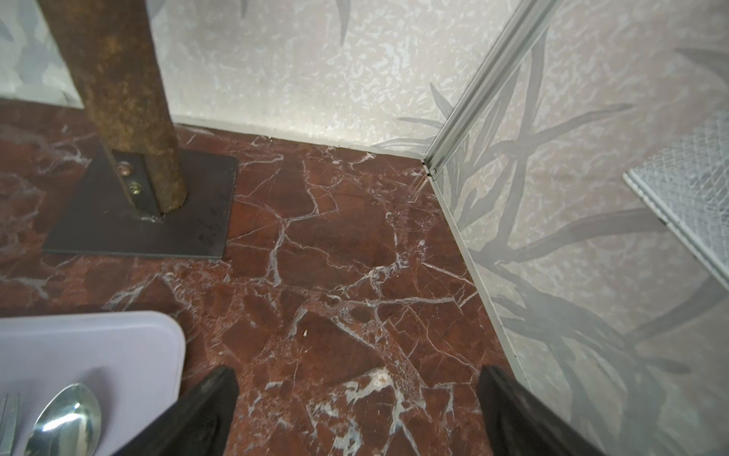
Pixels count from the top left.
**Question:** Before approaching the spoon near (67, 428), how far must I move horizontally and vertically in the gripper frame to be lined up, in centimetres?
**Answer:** left: 20.0 centimetres; down: 10.3 centimetres

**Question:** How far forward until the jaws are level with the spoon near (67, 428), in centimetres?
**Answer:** approximately 3.5 centimetres

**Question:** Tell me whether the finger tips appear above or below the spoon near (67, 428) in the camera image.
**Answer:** above

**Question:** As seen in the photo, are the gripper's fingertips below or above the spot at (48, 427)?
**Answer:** above

